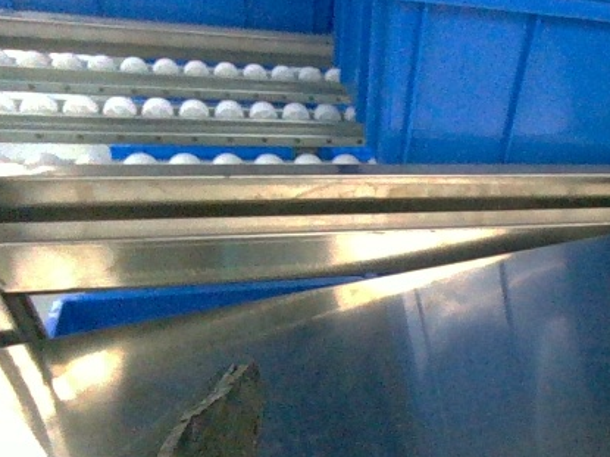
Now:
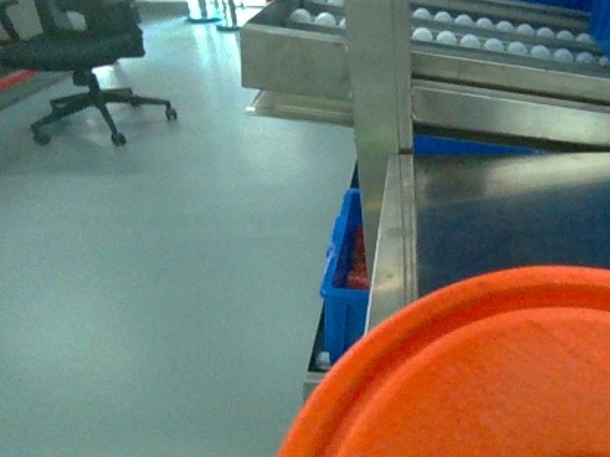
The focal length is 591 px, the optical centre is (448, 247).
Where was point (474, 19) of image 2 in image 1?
[180, 64]
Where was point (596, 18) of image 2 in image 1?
[337, 54]
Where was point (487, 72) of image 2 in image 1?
[131, 191]
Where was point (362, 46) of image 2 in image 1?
out of view
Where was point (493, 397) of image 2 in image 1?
out of view
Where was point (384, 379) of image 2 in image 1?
out of view
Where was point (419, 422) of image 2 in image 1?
out of view
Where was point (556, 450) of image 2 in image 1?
out of view
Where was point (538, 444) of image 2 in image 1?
out of view
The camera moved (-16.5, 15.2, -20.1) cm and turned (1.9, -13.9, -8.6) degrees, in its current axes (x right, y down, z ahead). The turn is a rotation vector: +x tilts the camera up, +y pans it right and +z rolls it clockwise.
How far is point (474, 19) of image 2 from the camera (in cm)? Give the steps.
Match in image 1: (180, 64)
Lens distortion: small
With the camera's turn undone = (180, 64) rotated by (-1.9, 13.9, 8.6) degrees = (366, 72)
Shift in x = 366 - 474 = -108 px
Pixels from centre = 366 - 448 = -82 px
Depth = (focal length * move right - pixels from centre * move ahead) / shift = (591 * (-16.5) - (-82) * (-20.1)) / (-108) = (-9751.5 - 1648.2) / (-108) = -11399.7 / (-108) = 105.6 cm
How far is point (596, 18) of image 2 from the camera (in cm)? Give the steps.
Match in image 1: (337, 54)
Lens distortion: small
With the camera's turn undone = (337, 54) rotated by (-1.9, 13.9, 8.6) degrees = (510, 74)
Shift in x = 510 - 596 = -86 px
Pixels from centre = 510 - 448 = 62 px
Depth = (focal length * move right - pixels from centre * move ahead) / shift = (591 * (-16.5) - 62 * (-20.1)) / (-86) = (-9751.5 - (-1246.2)) / (-86) = -8505.3 / (-86) = 98.9 cm
